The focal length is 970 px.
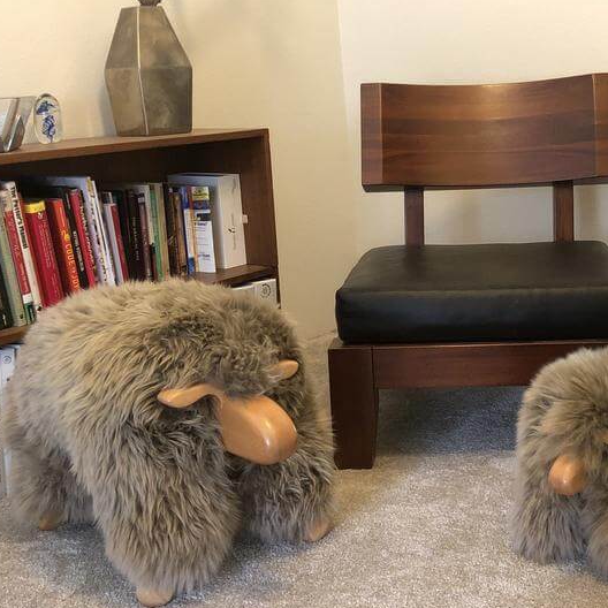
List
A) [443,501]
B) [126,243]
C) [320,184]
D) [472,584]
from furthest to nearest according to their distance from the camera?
[320,184] > [126,243] > [443,501] > [472,584]

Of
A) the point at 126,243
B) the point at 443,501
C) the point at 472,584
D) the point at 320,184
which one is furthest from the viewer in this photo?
the point at 320,184

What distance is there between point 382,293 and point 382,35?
1.09 m

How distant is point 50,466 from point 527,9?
1.60m

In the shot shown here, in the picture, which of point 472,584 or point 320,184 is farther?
point 320,184

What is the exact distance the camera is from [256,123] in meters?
2.57

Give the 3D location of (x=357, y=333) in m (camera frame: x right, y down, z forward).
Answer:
(0.10, 0.06, 1.85)

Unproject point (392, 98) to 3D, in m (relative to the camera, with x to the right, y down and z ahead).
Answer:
(0.21, -0.49, 2.27)

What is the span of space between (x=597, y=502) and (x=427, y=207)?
137cm

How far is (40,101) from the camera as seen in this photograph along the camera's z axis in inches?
76.7

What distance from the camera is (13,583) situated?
1.56m

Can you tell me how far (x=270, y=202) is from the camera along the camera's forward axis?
2.21 m

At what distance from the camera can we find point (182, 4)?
233cm

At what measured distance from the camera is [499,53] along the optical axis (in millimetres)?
2457

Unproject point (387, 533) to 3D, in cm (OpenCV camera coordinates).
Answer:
(14, 38, 163)

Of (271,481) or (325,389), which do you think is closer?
(271,481)

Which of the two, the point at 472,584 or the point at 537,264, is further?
the point at 537,264

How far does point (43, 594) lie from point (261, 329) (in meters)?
0.52

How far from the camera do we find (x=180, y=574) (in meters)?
1.45

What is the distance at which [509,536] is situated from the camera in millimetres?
1579

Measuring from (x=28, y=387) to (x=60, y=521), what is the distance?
0.93ft

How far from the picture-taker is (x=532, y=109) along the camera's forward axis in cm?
223

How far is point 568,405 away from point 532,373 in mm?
387
